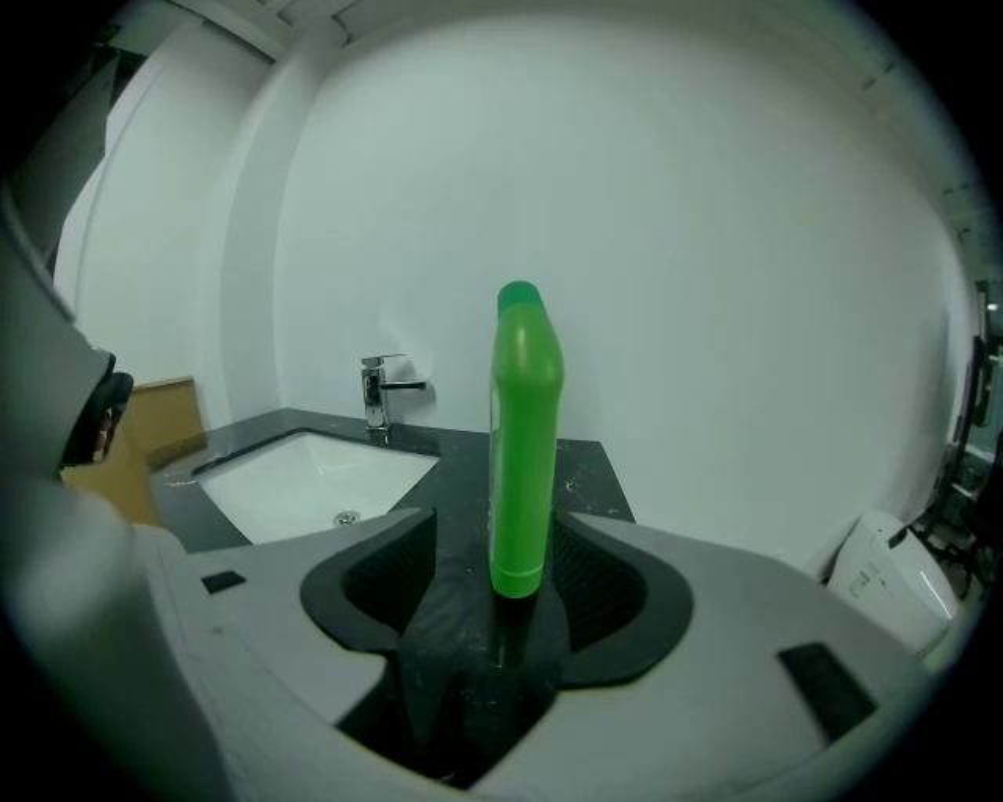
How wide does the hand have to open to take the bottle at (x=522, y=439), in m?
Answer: 0.036
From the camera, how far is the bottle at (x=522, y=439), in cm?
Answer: 11.8
